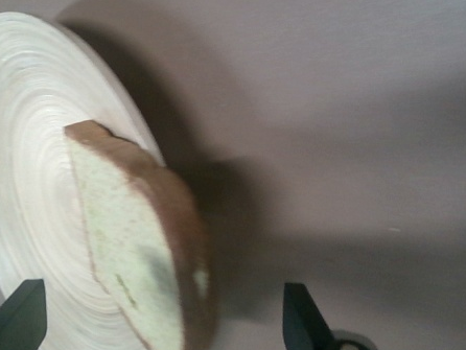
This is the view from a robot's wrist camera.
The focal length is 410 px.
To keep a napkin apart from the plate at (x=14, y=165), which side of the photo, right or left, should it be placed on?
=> right
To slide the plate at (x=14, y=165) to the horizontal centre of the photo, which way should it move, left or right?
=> right
